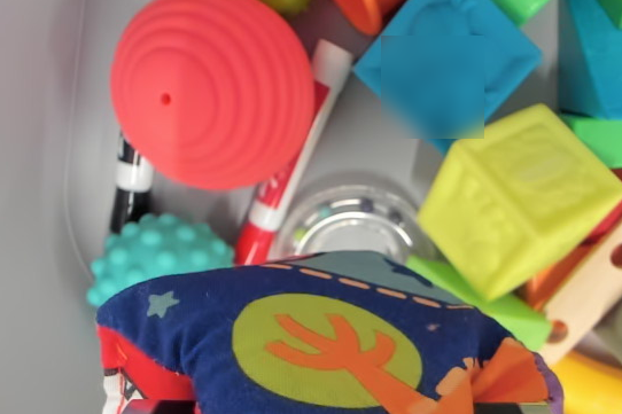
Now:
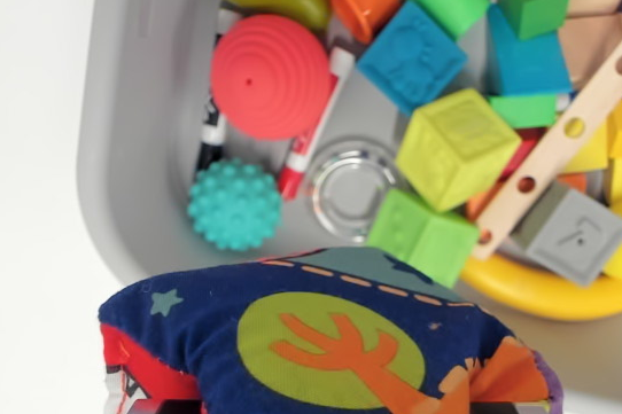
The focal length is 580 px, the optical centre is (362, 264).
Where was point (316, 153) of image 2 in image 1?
[294, 202]
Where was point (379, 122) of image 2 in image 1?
[393, 157]
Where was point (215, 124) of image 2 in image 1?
[133, 161]
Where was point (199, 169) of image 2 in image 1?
[111, 230]
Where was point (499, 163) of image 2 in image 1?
[588, 224]
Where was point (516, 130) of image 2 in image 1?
[616, 171]
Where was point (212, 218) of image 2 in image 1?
hidden
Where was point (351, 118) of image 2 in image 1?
[349, 150]
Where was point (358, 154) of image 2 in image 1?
[360, 204]
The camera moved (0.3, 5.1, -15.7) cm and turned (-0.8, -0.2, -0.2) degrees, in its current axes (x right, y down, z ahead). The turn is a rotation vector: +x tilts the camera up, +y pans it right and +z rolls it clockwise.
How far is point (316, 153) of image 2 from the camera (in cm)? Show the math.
Same point in image 1: (294, 202)
Lens distortion: small
Corrected for the turn = (294, 202) rotated by (0.8, 0.2, 0.2) degrees = (296, 194)
Disparity in y = 194 − 153 = 41 px
Pixels from centre = 194 − 264 = -70 px
Depth = (focal length × move down − pixels from centre × move ahead) / disparity = (580 × 5.1 − (-70) × (-15.7)) / 41 = (2958 − 1099) / 41 = 1859 / 41 = 45.3 cm
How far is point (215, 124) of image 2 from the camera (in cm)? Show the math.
Same point in image 1: (133, 161)
Lens distortion: small
Corrected for the turn = (133, 161) rotated by (0.8, 0.2, 0.2) degrees = (135, 152)
Disparity in x = 135 − 215 = -80 px
Pixels from centre = 135 − 362 = -227 px
Depth = (focal length × move right − pixels from centre × move ahead) / disparity = (580 × 0.3 − (-227) × (-15.7)) / (-80) = (174 − 3563.9) / (-80) = -3389.9 / (-80) = 42.4 cm
